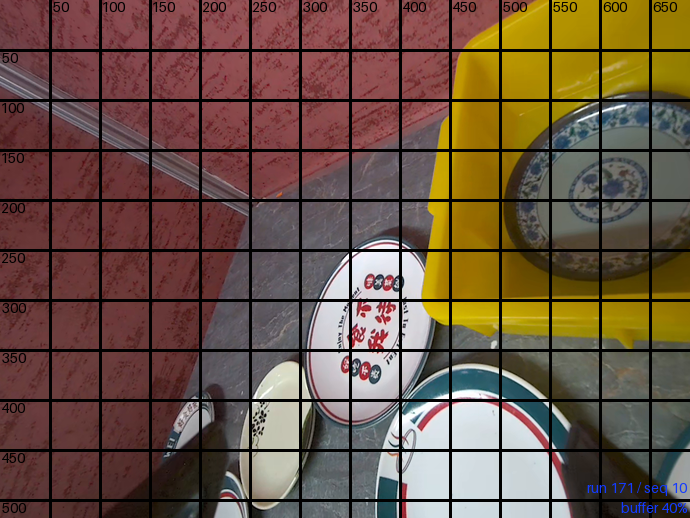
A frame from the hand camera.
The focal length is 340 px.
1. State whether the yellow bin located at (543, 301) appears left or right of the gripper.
Right
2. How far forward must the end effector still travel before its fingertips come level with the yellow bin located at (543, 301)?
8.8 cm
